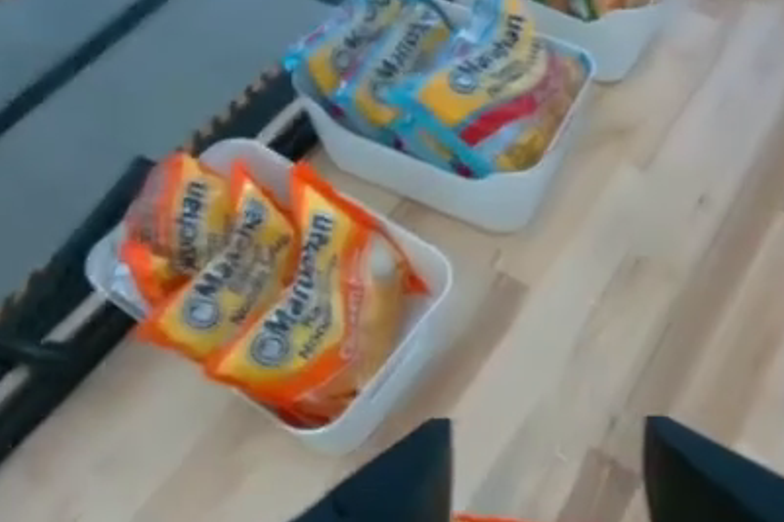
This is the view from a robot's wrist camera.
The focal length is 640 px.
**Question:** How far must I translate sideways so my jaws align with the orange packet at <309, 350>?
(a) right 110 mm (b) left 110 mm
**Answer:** (b) left 110 mm

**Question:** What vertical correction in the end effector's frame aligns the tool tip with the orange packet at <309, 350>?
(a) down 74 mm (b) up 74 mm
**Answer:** (a) down 74 mm

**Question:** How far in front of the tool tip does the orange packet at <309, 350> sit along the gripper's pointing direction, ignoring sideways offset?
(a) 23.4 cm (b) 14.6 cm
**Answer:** (a) 23.4 cm

